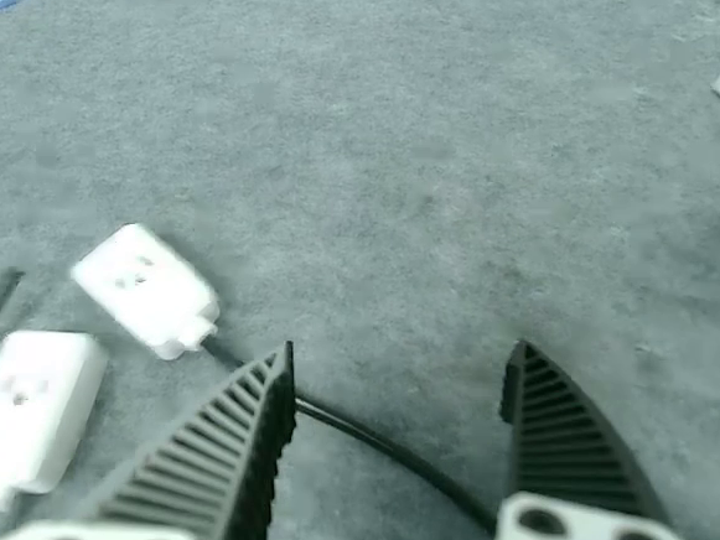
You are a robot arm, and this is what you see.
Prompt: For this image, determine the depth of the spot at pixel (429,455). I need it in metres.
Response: Maybe 0.185 metres.

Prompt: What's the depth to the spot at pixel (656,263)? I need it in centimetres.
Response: 22.2 centimetres from the camera.

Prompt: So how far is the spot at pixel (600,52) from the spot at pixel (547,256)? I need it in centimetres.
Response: Approximately 13.5 centimetres.

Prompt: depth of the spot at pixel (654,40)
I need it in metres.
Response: I'd say 0.295 metres.

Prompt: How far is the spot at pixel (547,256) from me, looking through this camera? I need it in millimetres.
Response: Around 225 millimetres.

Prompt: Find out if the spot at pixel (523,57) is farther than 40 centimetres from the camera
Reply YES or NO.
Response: NO

